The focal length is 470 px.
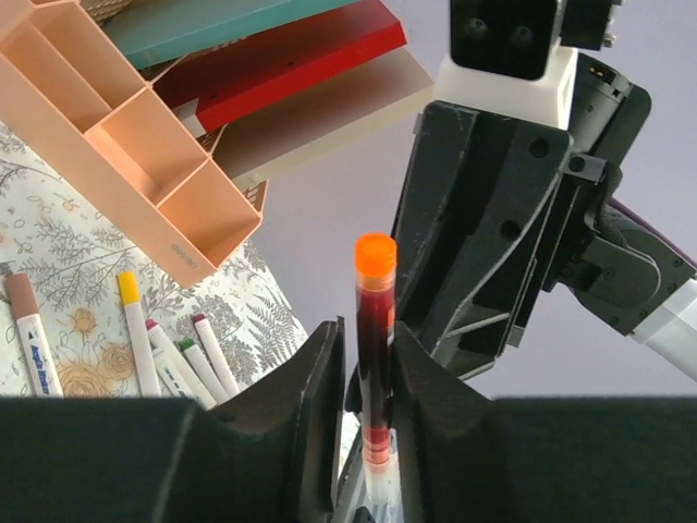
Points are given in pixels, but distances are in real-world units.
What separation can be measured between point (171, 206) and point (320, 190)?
10.91 inches

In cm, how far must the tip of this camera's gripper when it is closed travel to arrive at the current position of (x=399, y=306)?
1.9

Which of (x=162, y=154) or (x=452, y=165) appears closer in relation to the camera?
(x=452, y=165)

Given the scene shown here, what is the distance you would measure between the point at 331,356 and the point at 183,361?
1.104 feet

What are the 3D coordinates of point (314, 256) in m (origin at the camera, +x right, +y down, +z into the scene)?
(-0.052, -0.008, 0.738)

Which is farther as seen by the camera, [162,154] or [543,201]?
[162,154]

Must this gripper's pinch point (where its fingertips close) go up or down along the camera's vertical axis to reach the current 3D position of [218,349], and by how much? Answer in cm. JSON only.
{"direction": "down", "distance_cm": 6.4}

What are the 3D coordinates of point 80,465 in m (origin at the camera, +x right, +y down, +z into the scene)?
(-0.018, 0.014, 0.032)

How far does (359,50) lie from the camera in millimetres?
441

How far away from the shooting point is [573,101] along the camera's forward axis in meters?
0.234

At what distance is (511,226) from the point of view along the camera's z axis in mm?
171

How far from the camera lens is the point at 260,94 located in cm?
46.0

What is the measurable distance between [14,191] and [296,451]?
1.275ft

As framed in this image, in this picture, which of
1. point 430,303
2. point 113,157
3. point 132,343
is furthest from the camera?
point 113,157

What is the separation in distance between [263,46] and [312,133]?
4.34 inches

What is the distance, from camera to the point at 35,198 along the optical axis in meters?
0.370

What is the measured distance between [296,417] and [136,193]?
39.9 centimetres

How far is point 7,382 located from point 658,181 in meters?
0.698

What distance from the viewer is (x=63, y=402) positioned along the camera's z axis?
3.5cm

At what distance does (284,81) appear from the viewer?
0.454 meters

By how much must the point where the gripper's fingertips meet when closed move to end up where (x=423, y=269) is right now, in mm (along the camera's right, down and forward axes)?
(23, -17, 22)

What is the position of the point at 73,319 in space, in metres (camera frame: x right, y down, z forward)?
(-0.197, 0.042, 0.343)

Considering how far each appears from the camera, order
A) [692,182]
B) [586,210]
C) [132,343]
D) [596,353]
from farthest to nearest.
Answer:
[596,353], [692,182], [132,343], [586,210]

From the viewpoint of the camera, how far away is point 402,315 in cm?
16.2

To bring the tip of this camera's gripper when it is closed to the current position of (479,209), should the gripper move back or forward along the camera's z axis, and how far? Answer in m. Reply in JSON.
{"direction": "forward", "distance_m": 0.028}

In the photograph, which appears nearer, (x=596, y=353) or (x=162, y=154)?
(x=162, y=154)

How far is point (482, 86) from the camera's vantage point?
0.624 feet
